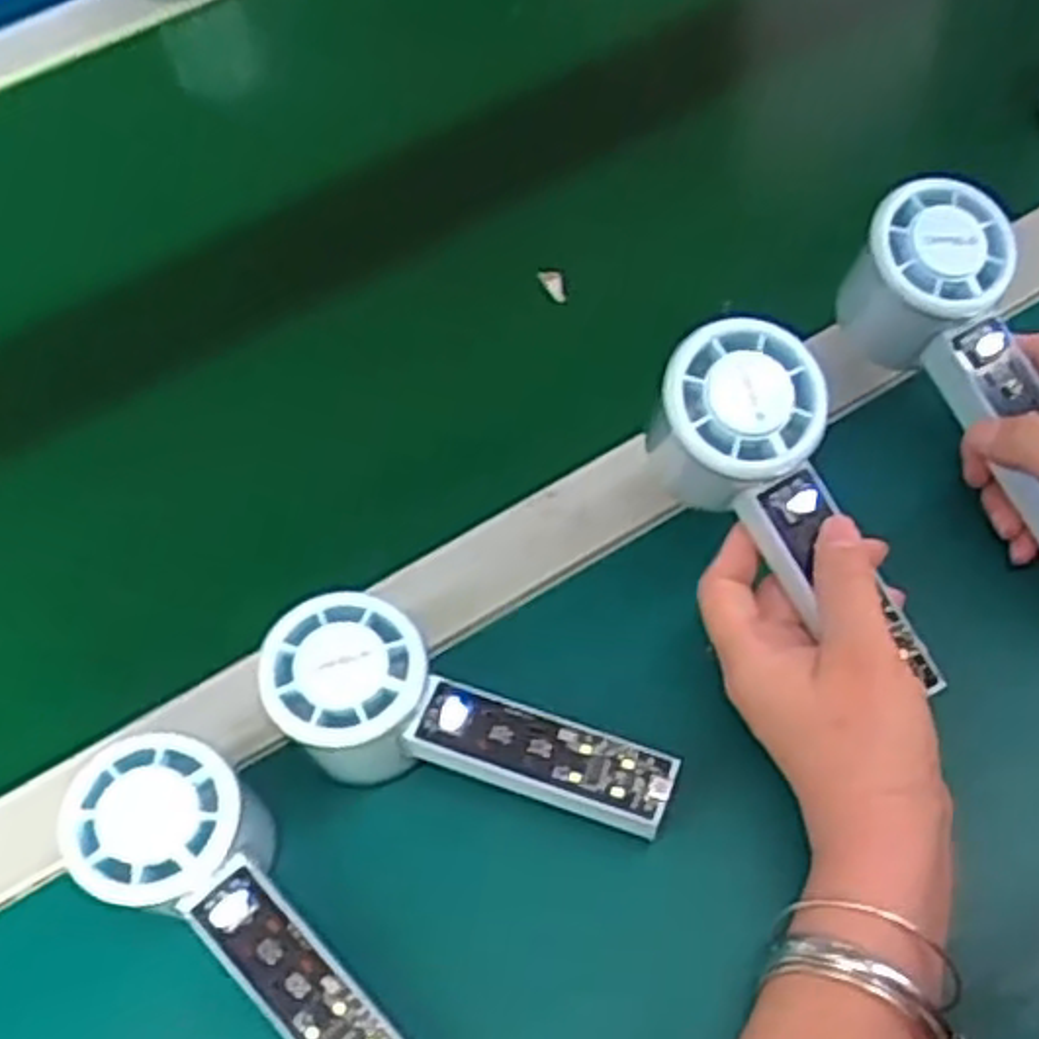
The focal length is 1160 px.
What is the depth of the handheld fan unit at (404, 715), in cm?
42.8
